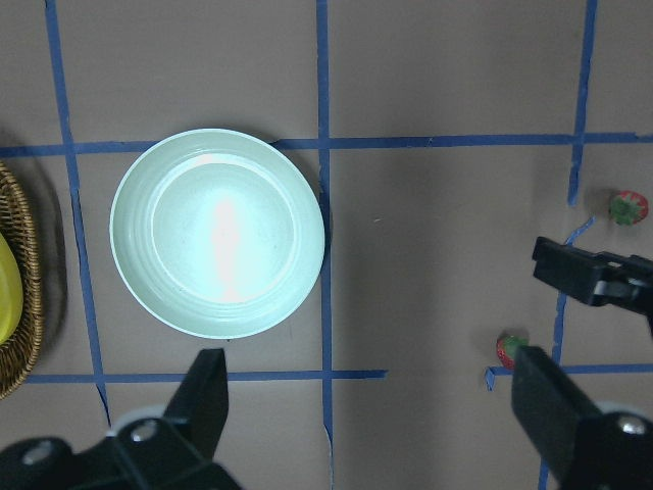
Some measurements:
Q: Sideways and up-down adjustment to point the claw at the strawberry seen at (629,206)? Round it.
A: 25 cm right, 1 cm up
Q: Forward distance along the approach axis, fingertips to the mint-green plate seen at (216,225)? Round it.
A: approximately 30 cm
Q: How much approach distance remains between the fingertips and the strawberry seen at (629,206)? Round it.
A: approximately 29 cm
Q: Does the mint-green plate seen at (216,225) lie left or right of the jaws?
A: left
